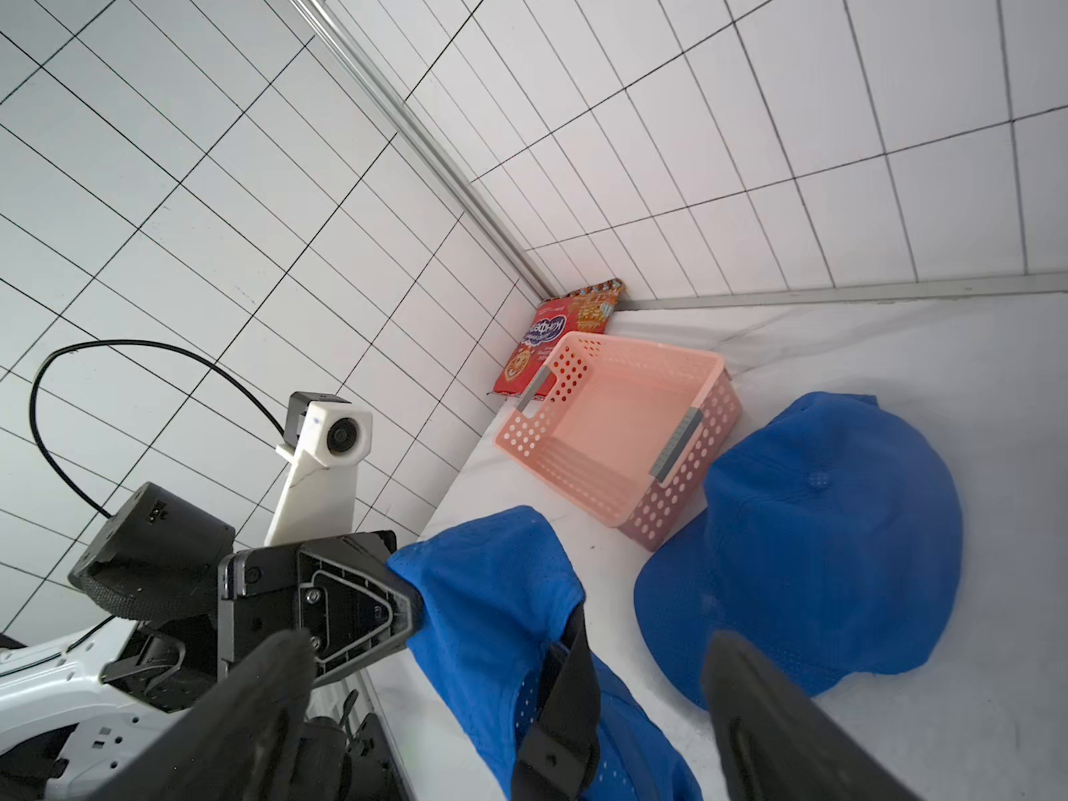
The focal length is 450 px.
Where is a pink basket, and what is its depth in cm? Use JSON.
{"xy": [672, 506], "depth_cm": 49.2}
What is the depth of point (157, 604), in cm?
26.1
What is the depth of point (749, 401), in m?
0.517
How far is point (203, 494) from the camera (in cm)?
68.6
